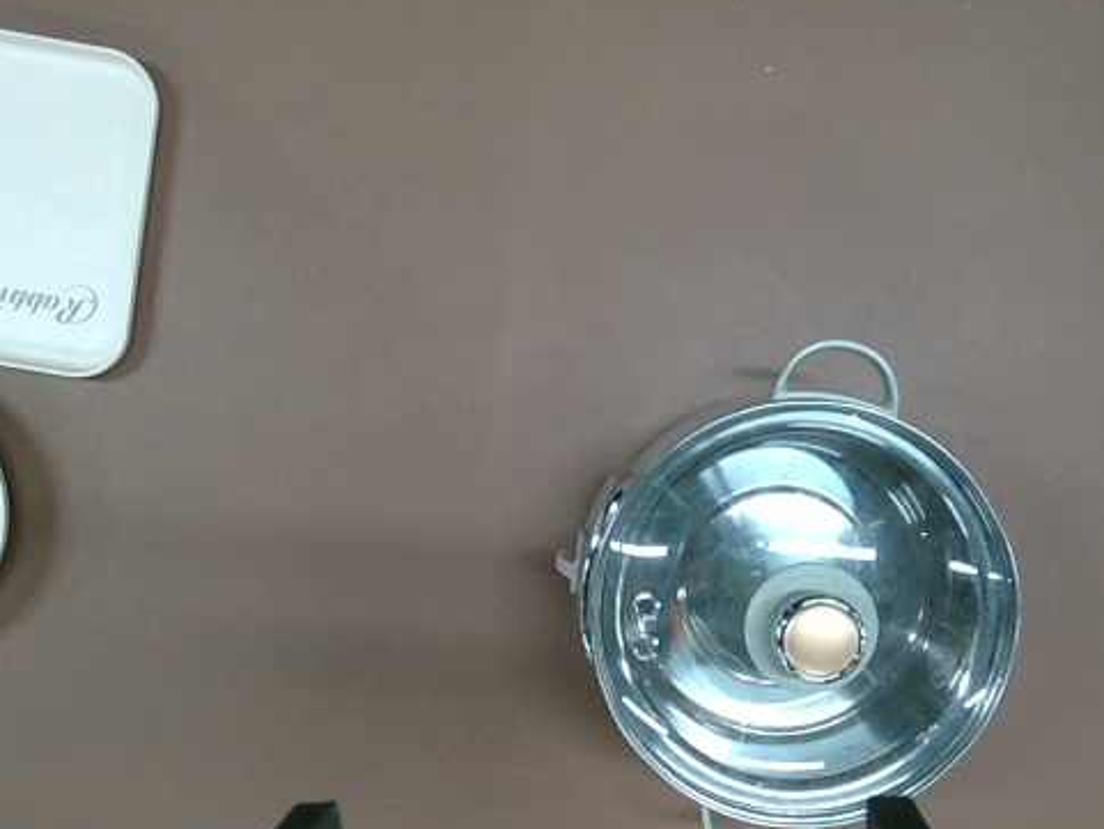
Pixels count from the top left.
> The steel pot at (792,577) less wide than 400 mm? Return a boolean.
True
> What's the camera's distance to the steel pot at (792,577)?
I'd estimate 462 mm.
